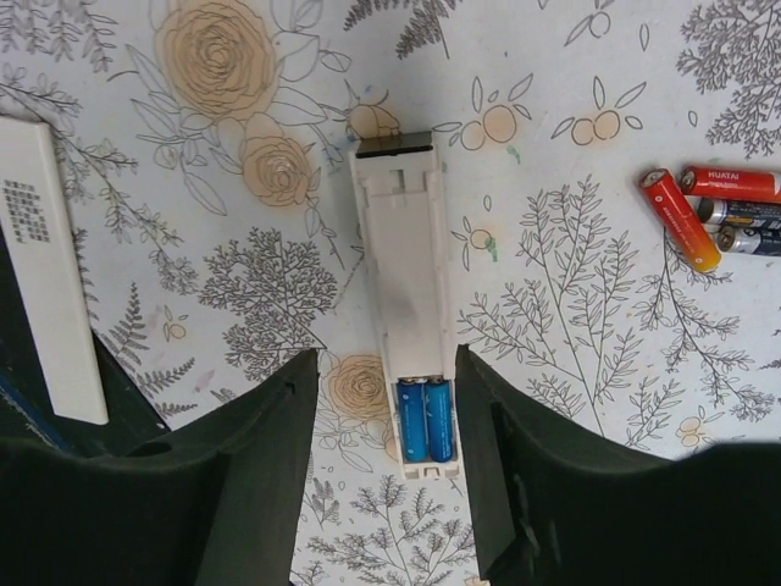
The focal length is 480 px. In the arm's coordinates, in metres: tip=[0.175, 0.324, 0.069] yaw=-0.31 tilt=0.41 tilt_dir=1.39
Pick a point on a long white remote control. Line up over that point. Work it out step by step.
Long white remote control: pixel (33, 214)
Spot straight below the gripper: (392, 313)
Error right in the picture ~ -0.146 m
Error up in the picture ~ 0.029 m
Picture right, in the arm's axes = (cos(yaw), sin(yaw)) = (cos(-0.31), sin(-0.31)) = (0.952, -0.305)
Picture up, in the arm's axes = (-sin(yaw), cos(yaw)) = (0.305, 0.952)
Move = error right * picture right + error up * picture up = -0.146 * (0.952, -0.305) + 0.029 * (0.305, 0.952) = (-0.130, 0.072) m
Goal = tip + move = (0.175, 0.324) + (-0.130, 0.072) = (0.045, 0.396) m
Distance to move = sqrt((-0.130)**2 + 0.072**2) = 0.149 m
Already lined up (within 0.02 m)? 0.149 >= 0.02, so no
